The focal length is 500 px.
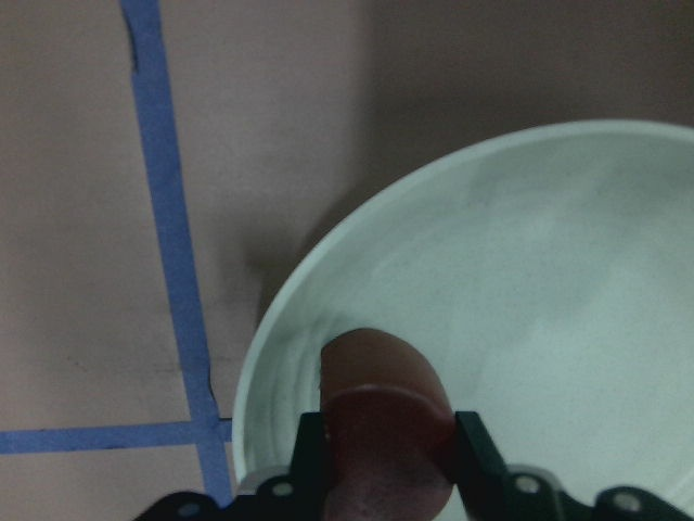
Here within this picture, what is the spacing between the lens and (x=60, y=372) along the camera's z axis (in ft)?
0.560

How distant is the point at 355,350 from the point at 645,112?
11.0 cm

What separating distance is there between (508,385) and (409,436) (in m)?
0.056

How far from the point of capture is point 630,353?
171mm

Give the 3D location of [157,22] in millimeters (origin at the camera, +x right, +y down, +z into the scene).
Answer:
(-52, -63, 133)

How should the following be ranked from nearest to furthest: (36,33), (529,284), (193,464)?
(36,33)
(529,284)
(193,464)

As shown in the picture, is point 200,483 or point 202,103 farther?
point 200,483

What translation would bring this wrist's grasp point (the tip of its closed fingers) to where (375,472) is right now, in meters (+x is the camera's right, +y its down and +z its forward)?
(-0.005, -0.001, -0.025)

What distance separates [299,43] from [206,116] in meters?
0.033

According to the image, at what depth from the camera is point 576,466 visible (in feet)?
0.618

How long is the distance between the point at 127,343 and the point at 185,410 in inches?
1.26

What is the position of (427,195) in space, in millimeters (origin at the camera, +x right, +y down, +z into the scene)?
(20, -17, 135)

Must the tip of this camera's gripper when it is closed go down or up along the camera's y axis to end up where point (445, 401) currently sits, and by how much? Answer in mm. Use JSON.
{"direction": "up", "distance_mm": 19}

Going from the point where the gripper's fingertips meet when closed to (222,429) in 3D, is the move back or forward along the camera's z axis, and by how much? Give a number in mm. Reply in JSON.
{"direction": "forward", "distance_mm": 21}

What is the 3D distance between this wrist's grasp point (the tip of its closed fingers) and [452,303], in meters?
0.049

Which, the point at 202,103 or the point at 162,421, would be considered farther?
the point at 162,421

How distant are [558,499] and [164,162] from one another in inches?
5.27

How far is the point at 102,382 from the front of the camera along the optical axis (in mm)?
172

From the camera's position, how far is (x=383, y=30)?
13.6 cm

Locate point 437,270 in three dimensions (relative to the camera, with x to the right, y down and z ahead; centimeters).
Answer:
(2.7, 0.3, 15.7)

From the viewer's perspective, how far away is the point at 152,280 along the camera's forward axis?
16.0cm

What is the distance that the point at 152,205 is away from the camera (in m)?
0.151

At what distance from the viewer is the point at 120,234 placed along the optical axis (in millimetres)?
154

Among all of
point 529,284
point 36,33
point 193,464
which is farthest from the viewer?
point 193,464

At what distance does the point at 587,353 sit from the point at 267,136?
12.7 cm

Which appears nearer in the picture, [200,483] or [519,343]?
[519,343]

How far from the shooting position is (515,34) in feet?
0.452
